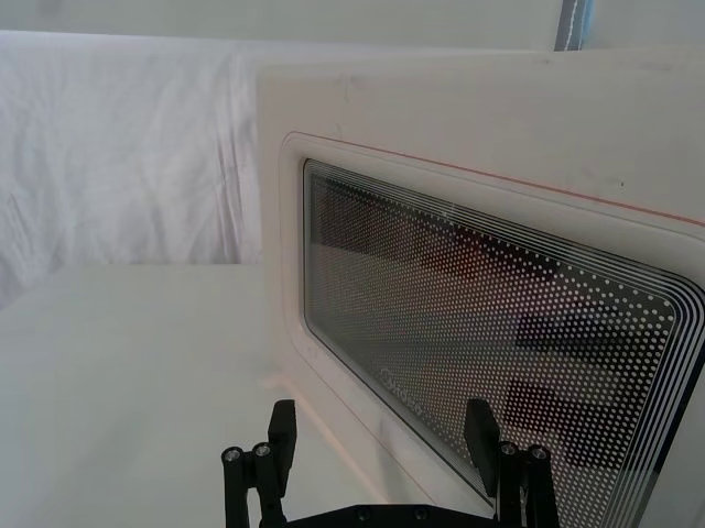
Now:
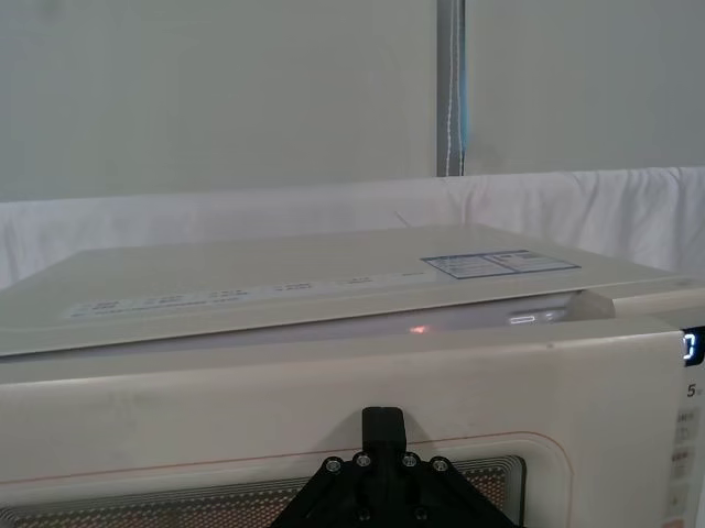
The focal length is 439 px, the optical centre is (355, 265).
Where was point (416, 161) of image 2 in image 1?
[536, 48]
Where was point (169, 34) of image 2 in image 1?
out of view
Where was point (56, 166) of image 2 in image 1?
[230, 27]
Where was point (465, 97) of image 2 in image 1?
out of view
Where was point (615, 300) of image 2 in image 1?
out of view
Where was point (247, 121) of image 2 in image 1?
out of view
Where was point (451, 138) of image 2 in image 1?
[573, 27]
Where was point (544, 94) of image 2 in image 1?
out of view
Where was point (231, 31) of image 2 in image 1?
out of view
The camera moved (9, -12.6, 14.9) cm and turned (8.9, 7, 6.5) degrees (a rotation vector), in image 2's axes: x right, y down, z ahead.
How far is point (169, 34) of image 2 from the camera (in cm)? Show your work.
In image 1: out of view, so can't triangulate
Depth ~ 66.4 cm
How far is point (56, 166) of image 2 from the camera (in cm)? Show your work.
In image 1: (230, 27)
Lens distortion: small
Without the rotation = (230, 27) rotated by (-8.9, -7, -6.5) degrees = (158, 118)
Shift in x = 158 - 56 = 102 px
Pixels from centre = 158 - 355 = -197 px
Depth = (focal length * move right - pixels from centre * move ahead) / shift = (439 * 9 - (-197) * 14.9) / 102 = (3951 - (-2935.3)) / 102 = 6886.3 / 102 = 67.5 cm
